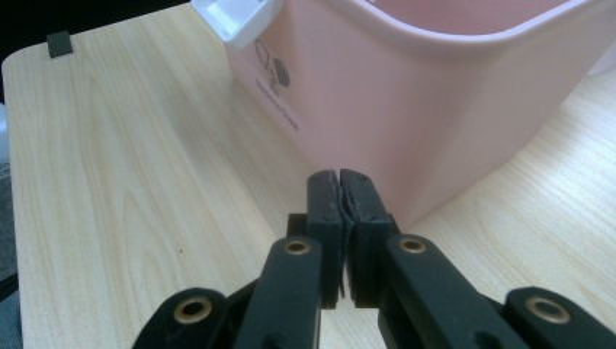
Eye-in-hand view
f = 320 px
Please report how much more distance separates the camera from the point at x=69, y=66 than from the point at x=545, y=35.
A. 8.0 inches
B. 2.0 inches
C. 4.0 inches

A.

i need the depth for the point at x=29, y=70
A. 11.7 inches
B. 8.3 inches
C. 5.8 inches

A.

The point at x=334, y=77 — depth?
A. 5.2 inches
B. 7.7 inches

A.

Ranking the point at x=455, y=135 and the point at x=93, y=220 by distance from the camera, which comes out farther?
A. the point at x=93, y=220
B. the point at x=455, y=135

A.

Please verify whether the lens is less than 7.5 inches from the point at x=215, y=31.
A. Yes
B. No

A.

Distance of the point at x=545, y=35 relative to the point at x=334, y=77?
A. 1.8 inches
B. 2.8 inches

B.

